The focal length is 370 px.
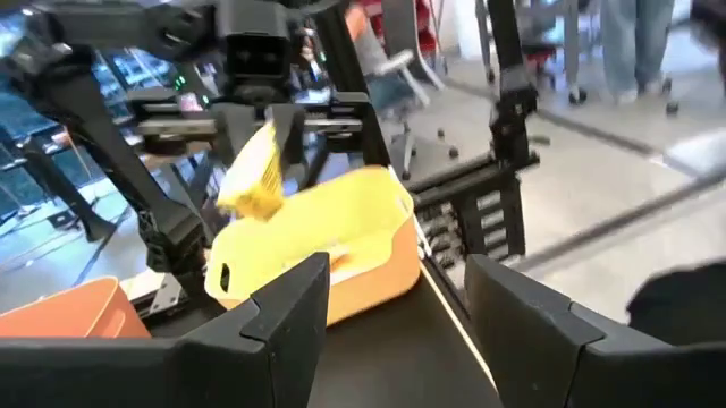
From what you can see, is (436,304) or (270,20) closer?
(270,20)

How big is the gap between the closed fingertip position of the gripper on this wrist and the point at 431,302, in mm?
390

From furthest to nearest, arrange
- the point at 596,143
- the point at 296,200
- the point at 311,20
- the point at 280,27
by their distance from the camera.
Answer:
the point at 596,143 → the point at 296,200 → the point at 311,20 → the point at 280,27

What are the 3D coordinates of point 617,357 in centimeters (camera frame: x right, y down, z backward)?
(3.6, 2.1, -5.1)

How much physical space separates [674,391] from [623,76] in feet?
10.423

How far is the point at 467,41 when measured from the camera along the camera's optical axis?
4.384 m

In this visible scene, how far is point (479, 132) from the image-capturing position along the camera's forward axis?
289.7cm

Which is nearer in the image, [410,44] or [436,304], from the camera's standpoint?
[436,304]

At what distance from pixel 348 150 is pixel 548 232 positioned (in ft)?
5.366

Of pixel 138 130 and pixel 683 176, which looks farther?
pixel 683 176

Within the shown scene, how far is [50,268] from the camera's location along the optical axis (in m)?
3.163

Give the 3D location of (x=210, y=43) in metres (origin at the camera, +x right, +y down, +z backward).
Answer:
(-0.140, -0.147, -0.327)

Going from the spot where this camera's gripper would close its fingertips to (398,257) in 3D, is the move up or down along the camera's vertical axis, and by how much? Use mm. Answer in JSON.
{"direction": "down", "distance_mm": 43}

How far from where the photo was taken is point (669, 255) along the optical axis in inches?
55.29

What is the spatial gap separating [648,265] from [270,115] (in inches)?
64.13

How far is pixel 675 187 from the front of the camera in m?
1.709

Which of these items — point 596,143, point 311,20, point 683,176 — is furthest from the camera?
point 596,143

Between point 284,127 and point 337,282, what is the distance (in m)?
0.230

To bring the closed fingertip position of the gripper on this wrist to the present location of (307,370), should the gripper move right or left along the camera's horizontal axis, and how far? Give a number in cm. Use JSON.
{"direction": "left", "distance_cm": 2.3}

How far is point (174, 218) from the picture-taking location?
1.878 feet

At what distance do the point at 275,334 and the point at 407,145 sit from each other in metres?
2.831

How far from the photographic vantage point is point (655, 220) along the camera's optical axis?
157.7cm

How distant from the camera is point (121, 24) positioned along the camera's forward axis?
364mm

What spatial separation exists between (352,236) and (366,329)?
182mm

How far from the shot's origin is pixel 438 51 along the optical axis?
4583mm

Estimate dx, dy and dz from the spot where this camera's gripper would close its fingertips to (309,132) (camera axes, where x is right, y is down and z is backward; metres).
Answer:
(-0.059, -0.083, -0.201)

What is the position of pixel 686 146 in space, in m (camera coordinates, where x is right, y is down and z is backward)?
(1.714, -0.328, -1.944)
